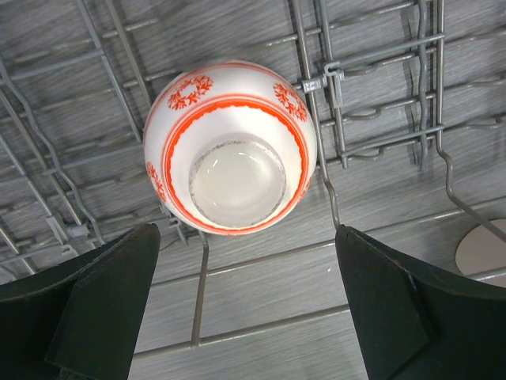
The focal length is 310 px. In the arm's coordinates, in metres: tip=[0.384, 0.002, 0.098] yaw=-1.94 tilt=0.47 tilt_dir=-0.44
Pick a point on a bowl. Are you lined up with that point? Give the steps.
Bowl: pixel (231, 140)
Going straight down, the gripper lands at: (245, 216)
Error right in the image: about -0.007 m
Error up in the image: about 0.040 m
Image right, in the arm's axes = (cos(yaw), sin(yaw)) = (cos(-1.94), sin(-1.94)) = (-0.361, -0.933)
Image up, in the arm's axes = (-sin(yaw), cos(yaw)) = (0.933, -0.361)
Move = error right * image right + error up * image up = -0.007 * (-0.361, -0.933) + 0.040 * (0.933, -0.361) = (0.040, -0.008) m
Target = tip + move = (0.384, 0.002) + (0.040, -0.008) = (0.424, -0.006) m
Distance to move = sqrt(0.040^2 + (-0.008)^2) = 0.041 m
Lined up (within 0.02 m)? 0.041 >= 0.02, so no
